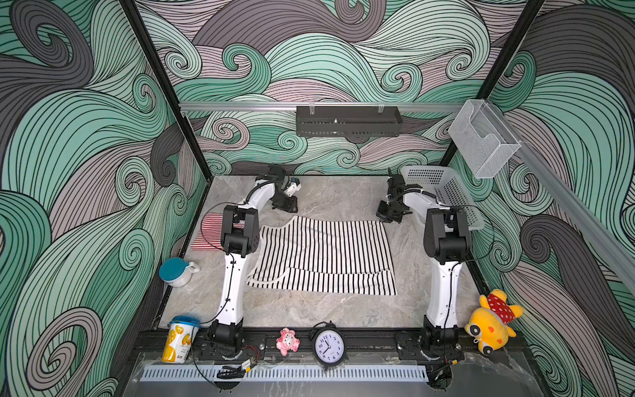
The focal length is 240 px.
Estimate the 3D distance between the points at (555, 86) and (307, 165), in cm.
90.6
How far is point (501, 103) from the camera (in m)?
0.862
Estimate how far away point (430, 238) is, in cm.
61.9
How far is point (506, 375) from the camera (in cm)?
69.9
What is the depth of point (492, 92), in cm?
90.0
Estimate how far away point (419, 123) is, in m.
1.052
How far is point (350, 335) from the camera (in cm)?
77.7
